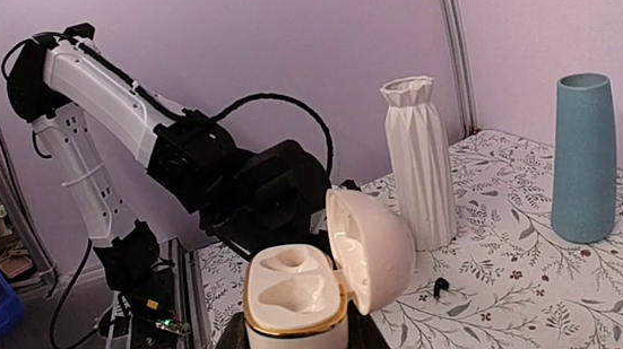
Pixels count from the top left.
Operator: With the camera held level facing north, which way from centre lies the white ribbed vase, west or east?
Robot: East.
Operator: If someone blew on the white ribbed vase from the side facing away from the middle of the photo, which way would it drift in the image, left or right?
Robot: Left.
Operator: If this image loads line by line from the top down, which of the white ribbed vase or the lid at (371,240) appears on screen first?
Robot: The white ribbed vase.
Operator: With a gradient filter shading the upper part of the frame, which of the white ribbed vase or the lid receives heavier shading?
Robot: The white ribbed vase.
